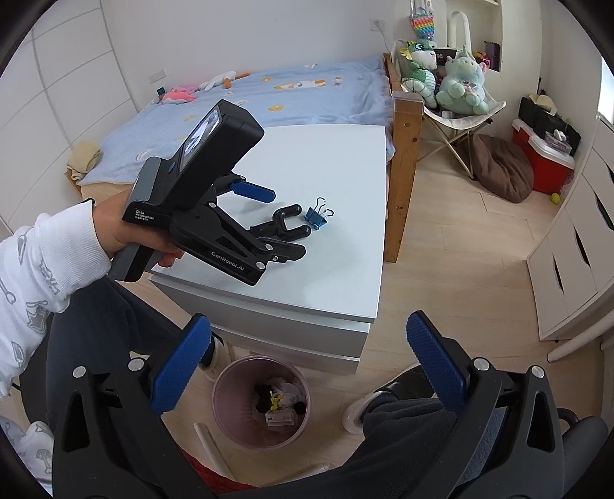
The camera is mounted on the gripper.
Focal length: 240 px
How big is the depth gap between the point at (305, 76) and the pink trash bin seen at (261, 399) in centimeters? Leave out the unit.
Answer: 58.1
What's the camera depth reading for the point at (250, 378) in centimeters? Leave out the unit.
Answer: 51.2
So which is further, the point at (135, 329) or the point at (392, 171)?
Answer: point at (392, 171)
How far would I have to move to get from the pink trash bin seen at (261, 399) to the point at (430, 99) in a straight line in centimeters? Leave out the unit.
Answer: 133.1
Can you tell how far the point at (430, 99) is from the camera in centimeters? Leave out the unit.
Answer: 82.4
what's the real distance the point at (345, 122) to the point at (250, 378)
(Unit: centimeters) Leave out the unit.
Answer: 66.3
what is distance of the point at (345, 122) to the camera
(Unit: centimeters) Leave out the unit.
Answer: 49.6
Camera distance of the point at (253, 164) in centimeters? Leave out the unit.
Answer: 37.9
